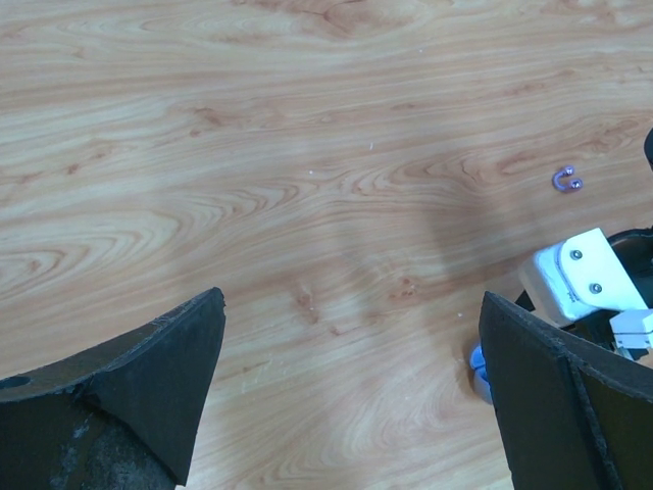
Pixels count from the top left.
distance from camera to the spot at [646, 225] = 0.464 meters
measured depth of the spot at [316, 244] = 0.380 meters
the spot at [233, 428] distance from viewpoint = 0.334 meters
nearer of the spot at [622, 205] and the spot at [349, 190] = the spot at [349, 190]
